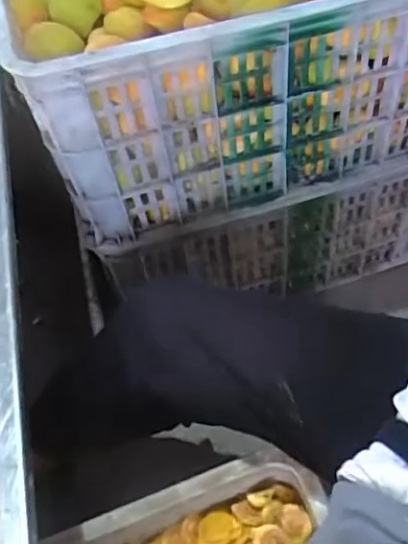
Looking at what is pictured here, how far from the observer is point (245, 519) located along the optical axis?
58.5 cm

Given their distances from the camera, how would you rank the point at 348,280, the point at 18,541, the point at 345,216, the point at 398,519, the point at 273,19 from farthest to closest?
1. the point at 348,280
2. the point at 345,216
3. the point at 273,19
4. the point at 18,541
5. the point at 398,519

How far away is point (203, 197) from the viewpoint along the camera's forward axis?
713 mm

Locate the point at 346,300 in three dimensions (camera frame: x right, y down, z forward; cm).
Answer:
(23.9, 4.8, 96.3)

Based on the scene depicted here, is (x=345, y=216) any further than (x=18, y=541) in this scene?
Yes

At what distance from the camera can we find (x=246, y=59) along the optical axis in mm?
565

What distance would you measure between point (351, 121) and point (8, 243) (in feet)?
1.35

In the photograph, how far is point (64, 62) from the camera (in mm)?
509

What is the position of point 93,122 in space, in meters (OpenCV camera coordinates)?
(-0.106, -0.146, 0.571)

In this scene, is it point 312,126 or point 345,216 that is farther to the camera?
point 345,216

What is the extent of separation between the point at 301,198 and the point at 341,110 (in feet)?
0.41

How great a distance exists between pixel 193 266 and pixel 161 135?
242 millimetres

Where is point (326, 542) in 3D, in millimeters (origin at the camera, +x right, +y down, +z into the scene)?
(73, 160, 347)

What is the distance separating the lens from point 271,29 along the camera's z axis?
52.8cm

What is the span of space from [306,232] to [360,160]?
13.0cm

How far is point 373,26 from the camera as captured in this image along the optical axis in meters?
0.57

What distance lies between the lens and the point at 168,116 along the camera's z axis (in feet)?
1.98

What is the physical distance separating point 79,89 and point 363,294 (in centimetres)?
61.4

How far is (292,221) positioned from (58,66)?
38.2 centimetres

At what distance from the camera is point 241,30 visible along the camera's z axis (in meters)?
0.52

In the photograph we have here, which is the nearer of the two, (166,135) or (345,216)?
(166,135)

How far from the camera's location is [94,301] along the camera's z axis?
993 millimetres

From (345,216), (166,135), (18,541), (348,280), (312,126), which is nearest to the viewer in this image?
(18,541)
